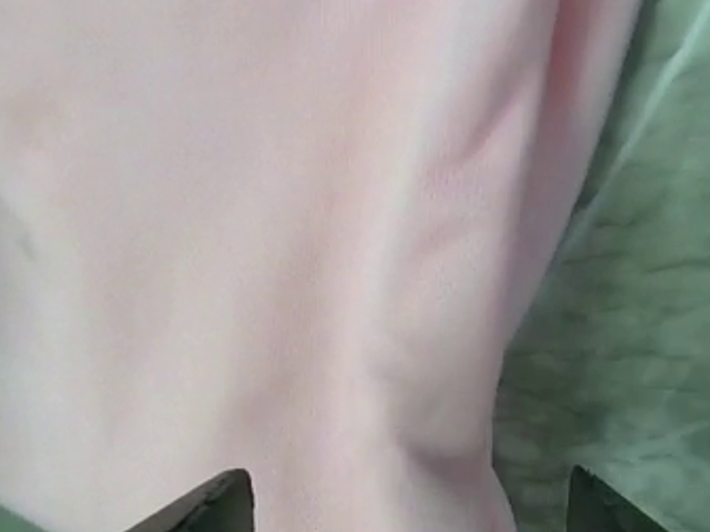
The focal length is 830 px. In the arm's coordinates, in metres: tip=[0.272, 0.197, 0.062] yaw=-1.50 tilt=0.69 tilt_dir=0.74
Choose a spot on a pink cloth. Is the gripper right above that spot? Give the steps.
Pink cloth: at (180, 184)
Where the gripper would land: (460, 448)
Error right in the picture ≈ -0.067 m
Error up in the picture ≈ 0.050 m
Picture right, in the arm's axes = (cos(yaw), sin(yaw)) = (cos(-1.50), sin(-1.50)) = (0.071, -0.997)
Picture up, in the arm's axes = (-sin(yaw), cos(yaw)) = (0.997, 0.071)
Move = error right × picture right + error up × picture up = -0.067 × (0.071, -0.997) + 0.050 × (0.997, 0.071) = (0.045, 0.070) m
New position = tip + move = (0.272, 0.197) + (0.045, 0.070) = (0.317, 0.267) m
Distance to move = √(0.045² + 0.070²) = 0.083 m
Lined up (within 0.02 m)? 0.083 ≥ 0.02, so no
